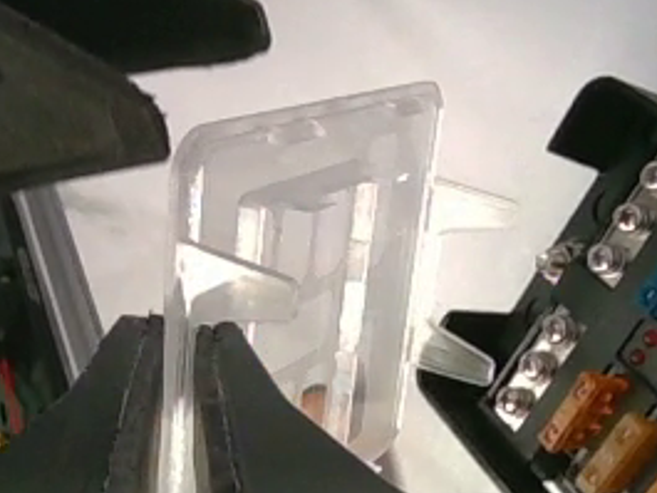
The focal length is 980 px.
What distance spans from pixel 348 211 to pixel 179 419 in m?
0.05

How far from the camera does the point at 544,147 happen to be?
0.873 ft

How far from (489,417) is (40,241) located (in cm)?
35.2

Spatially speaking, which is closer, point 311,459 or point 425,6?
point 311,459

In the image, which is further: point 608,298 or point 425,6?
point 425,6

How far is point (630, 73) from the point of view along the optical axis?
0.25m

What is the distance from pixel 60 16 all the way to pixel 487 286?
136 millimetres

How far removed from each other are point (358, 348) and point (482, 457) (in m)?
0.05

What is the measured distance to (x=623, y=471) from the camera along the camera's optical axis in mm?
200

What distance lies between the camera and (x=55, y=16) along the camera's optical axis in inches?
9.68

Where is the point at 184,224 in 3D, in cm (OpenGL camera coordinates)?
(-2.2, 0.3, -14.4)

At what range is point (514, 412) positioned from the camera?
0.23 metres

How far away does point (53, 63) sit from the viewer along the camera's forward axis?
17.7 cm

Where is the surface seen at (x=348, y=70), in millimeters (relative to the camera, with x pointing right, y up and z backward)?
(6, 61, -337)

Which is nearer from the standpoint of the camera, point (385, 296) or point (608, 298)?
point (385, 296)

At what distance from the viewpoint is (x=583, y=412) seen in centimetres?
20.7

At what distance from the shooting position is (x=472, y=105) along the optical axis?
0.29 metres

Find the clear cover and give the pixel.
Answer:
(303,263)
